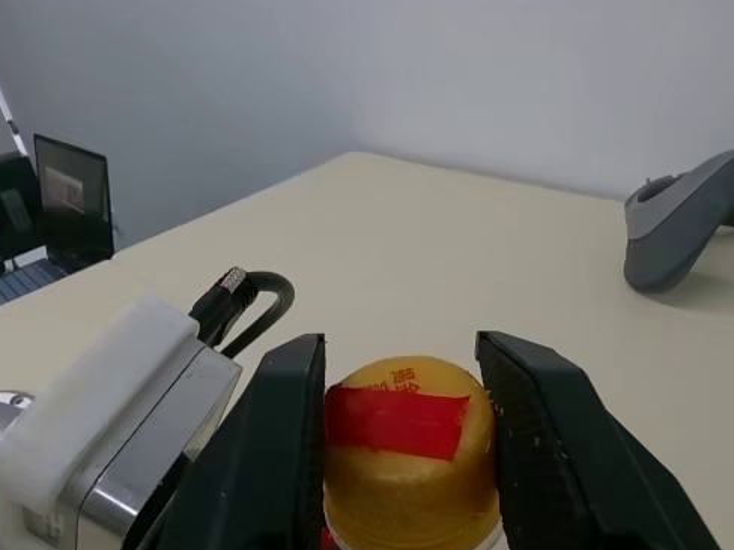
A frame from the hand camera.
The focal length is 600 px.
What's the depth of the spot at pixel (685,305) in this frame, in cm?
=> 43.6 centimetres or so.
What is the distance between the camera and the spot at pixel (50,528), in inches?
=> About 4.1 inches.
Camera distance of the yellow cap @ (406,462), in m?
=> Depth: 0.082 metres.
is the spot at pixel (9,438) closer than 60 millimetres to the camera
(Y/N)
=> N
